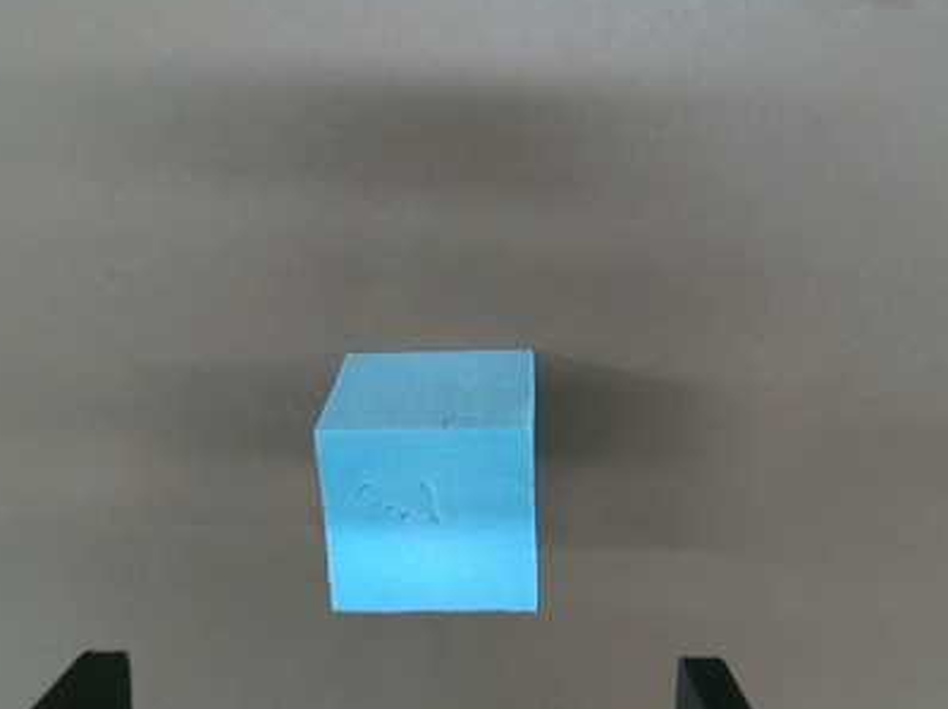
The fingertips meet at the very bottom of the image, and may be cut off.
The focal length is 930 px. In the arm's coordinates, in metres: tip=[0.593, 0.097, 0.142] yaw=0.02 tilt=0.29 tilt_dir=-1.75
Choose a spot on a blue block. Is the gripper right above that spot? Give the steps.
Blue block: at (435, 483)
Where the gripper would land: (443, 450)
Error right in the image ≈ -0.002 m
Error up in the image ≈ -0.009 m
Image right, in the arm's axes = (cos(yaw), sin(yaw)) = (cos(0.02), sin(0.02)) = (1.000, 0.020)
Image up, in the arm's axes = (-sin(yaw), cos(yaw)) = (-0.020, 1.000)
Move = error right × image right + error up × image up = -0.002 × (1.000, 0.020) + (-0.009) × (-0.020, 1.000) = (-0.002, -0.009) m
New position = tip + move = (0.593, 0.097) + (-0.002, -0.009) = (0.591, 0.088) m
Length of the move = √((-0.002)² + (-0.009)²) = 0.009 m
Lined up (within 0.02 m)? 0.009 < 0.02, so yes
